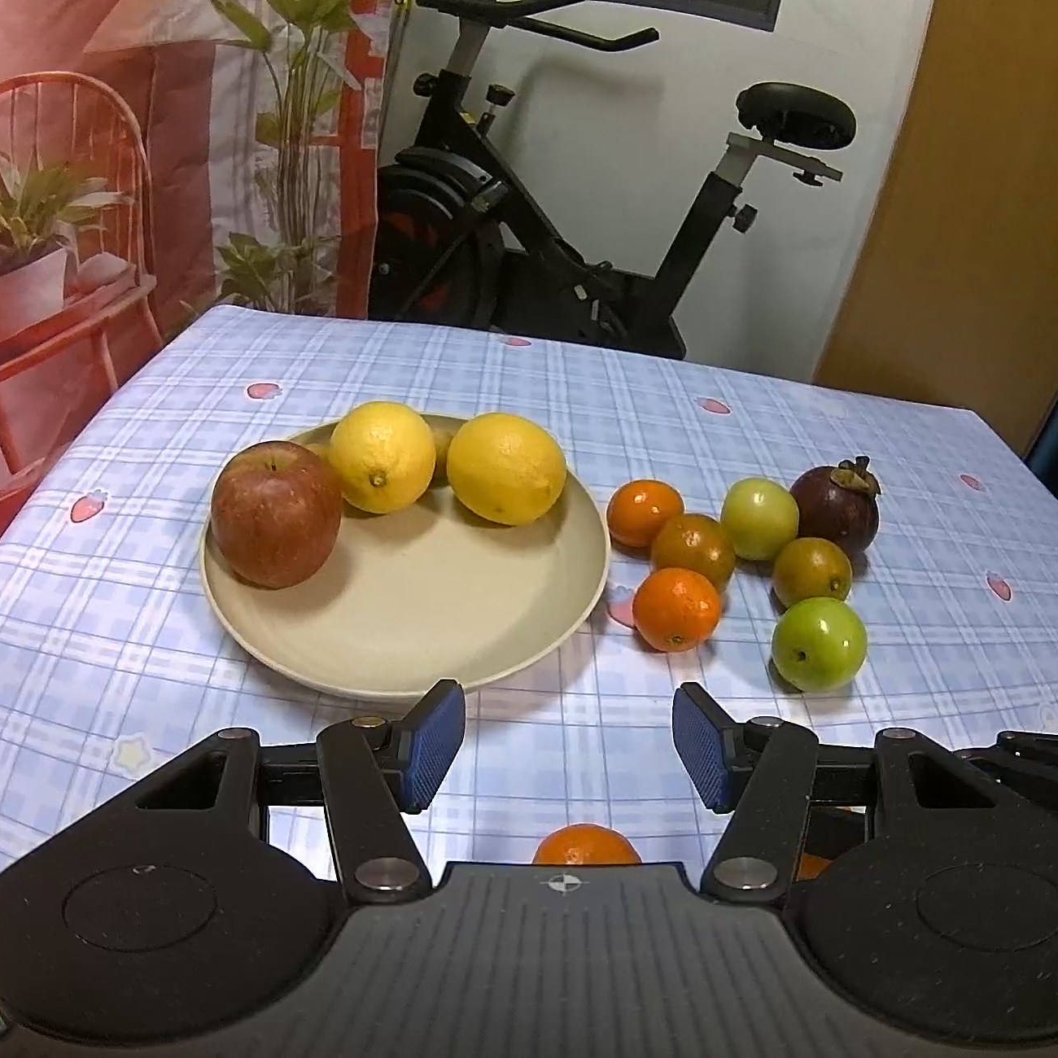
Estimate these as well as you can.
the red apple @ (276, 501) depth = 9.0 inches
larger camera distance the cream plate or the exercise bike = the exercise bike
